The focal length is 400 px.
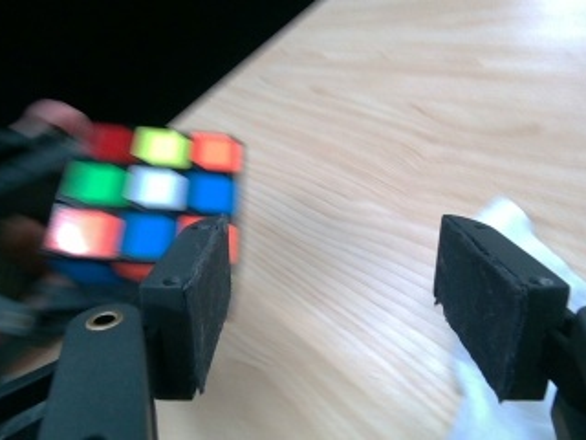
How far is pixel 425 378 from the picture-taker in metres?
0.176

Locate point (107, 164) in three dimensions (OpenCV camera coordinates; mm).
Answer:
(-63, -19, 137)

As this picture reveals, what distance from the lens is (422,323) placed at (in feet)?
0.635

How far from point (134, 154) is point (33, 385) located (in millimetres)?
91

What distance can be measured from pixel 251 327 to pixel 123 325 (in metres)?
0.181

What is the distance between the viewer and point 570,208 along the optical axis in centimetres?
19.7

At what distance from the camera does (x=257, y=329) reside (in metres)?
0.236

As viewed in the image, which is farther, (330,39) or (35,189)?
(330,39)

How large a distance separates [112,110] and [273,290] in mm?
717

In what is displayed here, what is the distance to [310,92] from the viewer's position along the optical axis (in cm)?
39.3

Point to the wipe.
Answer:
(508,228)

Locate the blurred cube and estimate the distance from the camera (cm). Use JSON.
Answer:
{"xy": [147, 208], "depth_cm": 13.1}

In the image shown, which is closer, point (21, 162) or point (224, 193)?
point (224, 193)

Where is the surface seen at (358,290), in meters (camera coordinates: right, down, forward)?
(0.036, 0.039, 0.222)

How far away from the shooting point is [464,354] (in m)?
0.176

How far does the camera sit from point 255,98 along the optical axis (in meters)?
0.438

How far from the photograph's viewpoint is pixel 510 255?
0.268 ft

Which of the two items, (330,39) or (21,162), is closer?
(21,162)

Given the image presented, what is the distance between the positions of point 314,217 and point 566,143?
157 millimetres
